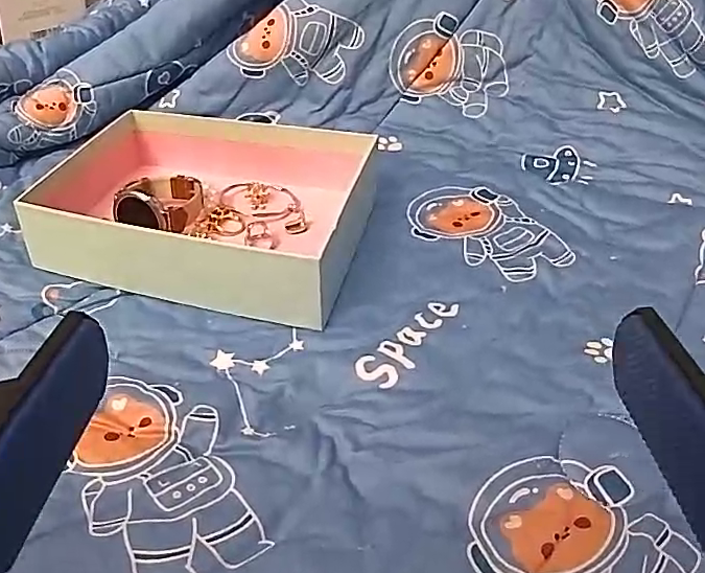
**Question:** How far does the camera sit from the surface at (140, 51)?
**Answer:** 498 millimetres.

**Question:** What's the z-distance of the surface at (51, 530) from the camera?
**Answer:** 232 millimetres.

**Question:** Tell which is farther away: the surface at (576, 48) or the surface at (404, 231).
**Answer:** The surface at (576, 48).

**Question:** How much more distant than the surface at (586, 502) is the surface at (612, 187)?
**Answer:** 197 millimetres.

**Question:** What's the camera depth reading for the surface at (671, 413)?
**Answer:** 89 millimetres.

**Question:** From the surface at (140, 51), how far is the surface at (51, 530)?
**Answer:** 405 millimetres.

